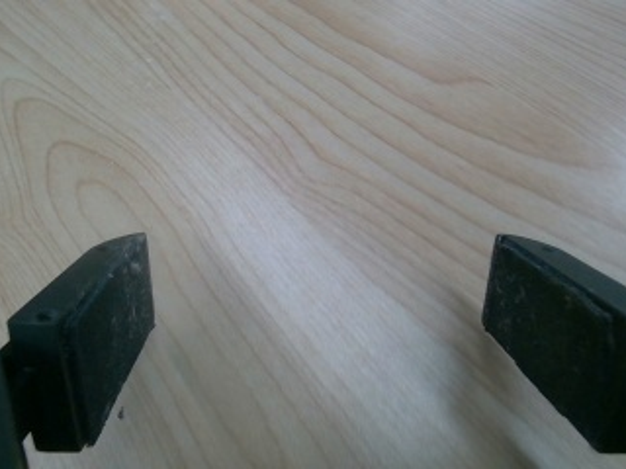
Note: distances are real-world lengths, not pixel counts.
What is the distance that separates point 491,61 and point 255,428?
14.6 cm

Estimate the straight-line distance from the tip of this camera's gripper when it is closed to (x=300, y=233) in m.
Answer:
0.012

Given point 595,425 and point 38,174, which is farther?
point 38,174

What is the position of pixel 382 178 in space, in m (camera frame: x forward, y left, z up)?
(0.131, -0.021, 0.017)

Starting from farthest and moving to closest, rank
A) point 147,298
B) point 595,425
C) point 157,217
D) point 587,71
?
point 587,71 → point 157,217 → point 147,298 → point 595,425

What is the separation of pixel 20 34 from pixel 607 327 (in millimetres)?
220

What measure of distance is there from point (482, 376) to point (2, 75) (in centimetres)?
19.5

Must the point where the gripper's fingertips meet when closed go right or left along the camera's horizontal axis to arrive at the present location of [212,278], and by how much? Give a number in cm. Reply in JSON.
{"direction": "left", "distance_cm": 2.9}

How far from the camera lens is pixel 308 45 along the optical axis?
0.164m

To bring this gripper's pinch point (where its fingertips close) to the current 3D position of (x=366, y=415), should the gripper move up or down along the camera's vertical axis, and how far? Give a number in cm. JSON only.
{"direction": "down", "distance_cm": 3.5}

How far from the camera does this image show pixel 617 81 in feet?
0.499

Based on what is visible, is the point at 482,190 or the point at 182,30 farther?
the point at 182,30

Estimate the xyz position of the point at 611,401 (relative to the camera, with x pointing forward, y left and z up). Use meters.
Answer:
(0.065, -0.044, -0.025)

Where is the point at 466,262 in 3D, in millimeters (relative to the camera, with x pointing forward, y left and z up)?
(117, -41, -8)

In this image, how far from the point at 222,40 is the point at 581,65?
0.436 feet

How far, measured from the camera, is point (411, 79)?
15.4cm

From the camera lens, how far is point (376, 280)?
0.114 m

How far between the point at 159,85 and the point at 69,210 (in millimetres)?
58

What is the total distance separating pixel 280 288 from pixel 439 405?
0.047 m

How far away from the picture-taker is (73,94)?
0.497 feet

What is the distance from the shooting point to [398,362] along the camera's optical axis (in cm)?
10.3

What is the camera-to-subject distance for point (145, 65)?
6.27 inches

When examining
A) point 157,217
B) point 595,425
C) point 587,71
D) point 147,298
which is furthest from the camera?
point 587,71

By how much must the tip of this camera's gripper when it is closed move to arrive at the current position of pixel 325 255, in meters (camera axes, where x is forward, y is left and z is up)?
(0.005, -0.002, 0.001)

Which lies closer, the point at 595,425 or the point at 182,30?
the point at 595,425

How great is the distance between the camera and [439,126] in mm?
142

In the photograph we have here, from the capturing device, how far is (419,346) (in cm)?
10.5
